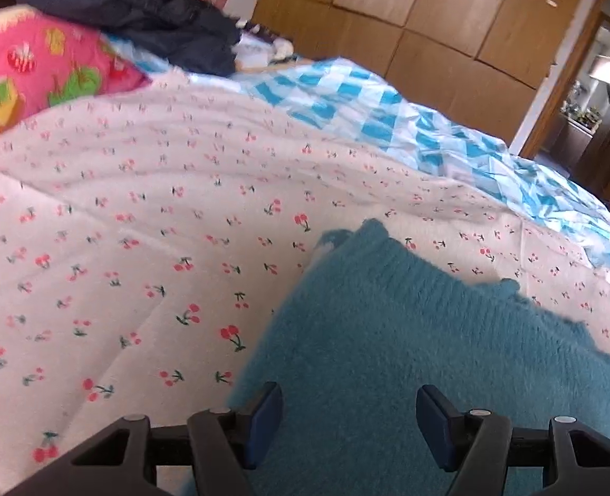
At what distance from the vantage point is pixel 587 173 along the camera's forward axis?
289.2 centimetres

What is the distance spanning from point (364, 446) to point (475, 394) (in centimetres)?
7.8

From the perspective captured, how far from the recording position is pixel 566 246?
49.5 cm

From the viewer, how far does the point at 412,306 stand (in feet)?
0.800

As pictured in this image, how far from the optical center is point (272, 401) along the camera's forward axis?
118 millimetres

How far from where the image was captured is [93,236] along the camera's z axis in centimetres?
25.7

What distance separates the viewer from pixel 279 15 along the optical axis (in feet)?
6.341

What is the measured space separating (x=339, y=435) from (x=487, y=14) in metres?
2.188

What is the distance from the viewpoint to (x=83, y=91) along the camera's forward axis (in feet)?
1.425

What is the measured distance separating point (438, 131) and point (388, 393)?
2.456 feet

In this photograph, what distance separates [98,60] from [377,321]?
1.801ft

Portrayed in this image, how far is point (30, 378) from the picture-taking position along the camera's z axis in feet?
0.514

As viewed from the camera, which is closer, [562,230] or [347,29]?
[562,230]

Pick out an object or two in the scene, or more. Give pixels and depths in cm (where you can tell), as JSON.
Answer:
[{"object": "teal sweater", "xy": [399, 356], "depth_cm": 20.0}, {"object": "pink cartoon-print quilt", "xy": [15, 87]}, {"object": "blue-and-white check cover", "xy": [373, 108]}, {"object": "bed", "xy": [109, 251], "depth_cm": 24.8}]

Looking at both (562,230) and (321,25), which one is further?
(321,25)

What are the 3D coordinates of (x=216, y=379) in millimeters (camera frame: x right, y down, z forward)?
(-48, 68, 197)

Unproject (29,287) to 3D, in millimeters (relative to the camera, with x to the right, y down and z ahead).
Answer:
(-180, 18, 209)

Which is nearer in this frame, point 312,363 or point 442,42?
point 312,363
